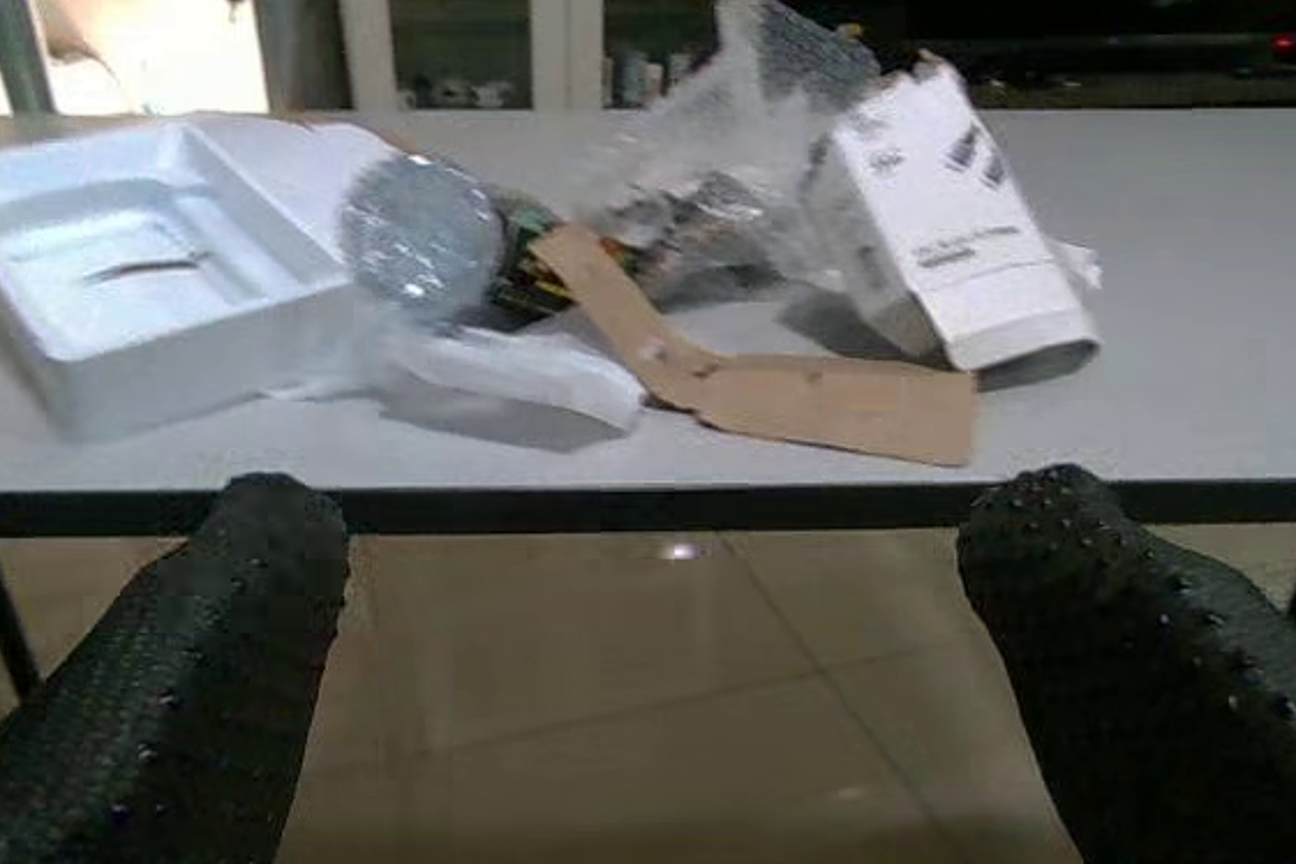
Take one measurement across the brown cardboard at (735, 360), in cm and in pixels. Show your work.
Physical size ≈ 13.3 cm
Edges: (576, 300), (971, 450)
Size in pixels = sqrt((971 - 576)^2 + (450 - 300)^2) = 423 px
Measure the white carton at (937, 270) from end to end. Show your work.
Physical size ≈ 10.5 cm
Edges: (851, 113), (990, 366)
Size in pixels = sqrt((990 - 851)^2 + (366 - 113)^2) = 289 px
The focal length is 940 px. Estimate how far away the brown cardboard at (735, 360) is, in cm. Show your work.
Distance from the camera = focal length * physical size / size in pixels = 940 * 13.3 / 423 = 29.6 cm
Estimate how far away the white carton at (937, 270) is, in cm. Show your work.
Distance from the camera = focal length * physical size / size in pixels = 940 * 10.5 / 289 = 34.2 cm
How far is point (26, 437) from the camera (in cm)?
28.0
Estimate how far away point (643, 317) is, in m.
0.32
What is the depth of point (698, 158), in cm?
39.9
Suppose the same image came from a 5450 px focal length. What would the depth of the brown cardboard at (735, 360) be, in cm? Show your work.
Distance from the camera = focal length * physical size / size in pixels = 5450 * 13.3 / 423 = 171.4 cm
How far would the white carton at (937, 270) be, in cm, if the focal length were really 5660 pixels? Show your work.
Distance from the camera = focal length * physical size / size in pixels = 5660 * 10.5 / 289 = 205.6 cm
